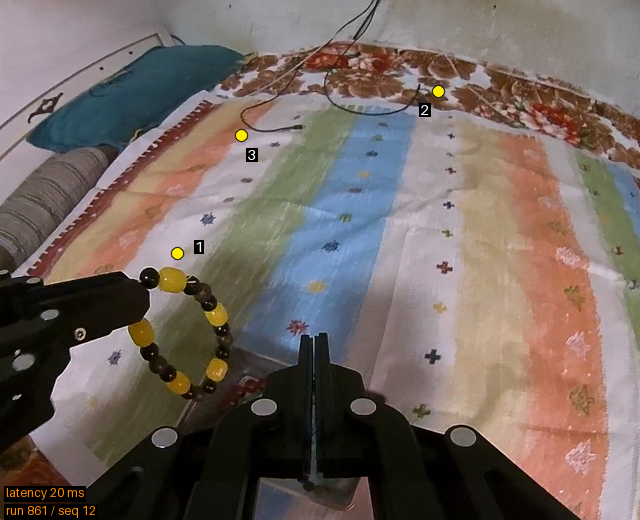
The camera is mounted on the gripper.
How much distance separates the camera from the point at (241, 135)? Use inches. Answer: ~24.6 inches
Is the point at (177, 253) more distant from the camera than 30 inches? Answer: No
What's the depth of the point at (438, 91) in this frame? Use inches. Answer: ~27.5 inches
